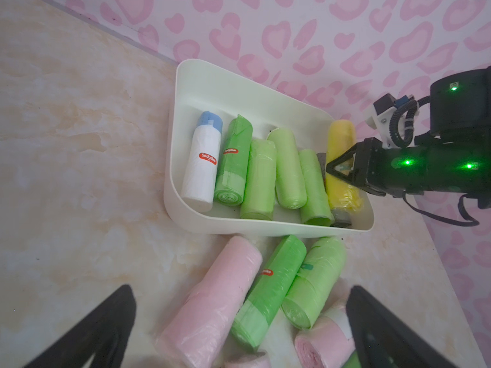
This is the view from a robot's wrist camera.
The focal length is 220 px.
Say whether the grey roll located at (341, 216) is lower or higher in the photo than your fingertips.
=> higher
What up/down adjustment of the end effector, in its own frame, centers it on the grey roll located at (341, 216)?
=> down by 5.9 in
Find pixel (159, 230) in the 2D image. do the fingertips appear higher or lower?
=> lower
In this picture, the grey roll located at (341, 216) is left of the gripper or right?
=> right
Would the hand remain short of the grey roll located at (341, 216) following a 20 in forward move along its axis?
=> no
